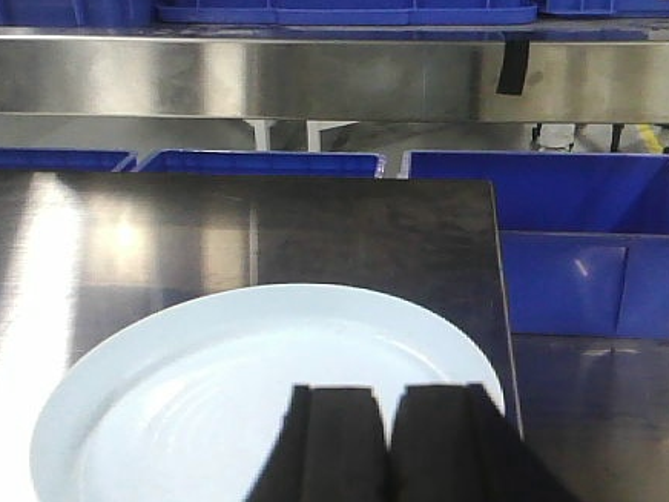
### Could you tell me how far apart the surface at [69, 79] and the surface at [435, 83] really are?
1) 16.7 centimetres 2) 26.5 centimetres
2) 26.5 centimetres

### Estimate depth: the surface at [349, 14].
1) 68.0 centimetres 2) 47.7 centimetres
1) 68.0 centimetres

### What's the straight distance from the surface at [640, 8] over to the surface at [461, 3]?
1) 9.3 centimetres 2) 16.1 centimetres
2) 16.1 centimetres

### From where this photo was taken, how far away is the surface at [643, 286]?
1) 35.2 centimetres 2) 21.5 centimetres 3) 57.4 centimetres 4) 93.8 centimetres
4) 93.8 centimetres

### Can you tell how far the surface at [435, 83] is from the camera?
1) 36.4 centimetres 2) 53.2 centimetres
2) 53.2 centimetres

